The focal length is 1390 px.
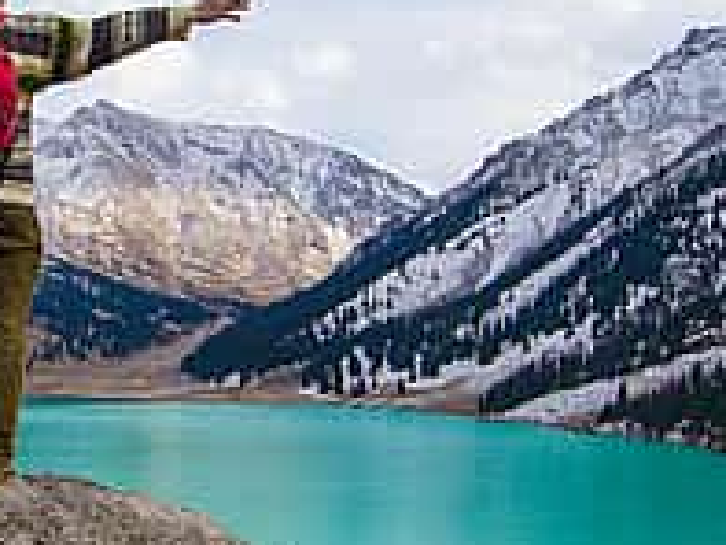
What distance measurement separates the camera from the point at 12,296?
26.5ft

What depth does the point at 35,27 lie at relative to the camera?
8.04m

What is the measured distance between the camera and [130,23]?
8.52 meters

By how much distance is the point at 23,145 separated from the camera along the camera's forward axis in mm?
8093

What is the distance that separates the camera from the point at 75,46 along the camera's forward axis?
8.24 metres

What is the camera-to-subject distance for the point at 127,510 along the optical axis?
7845 millimetres
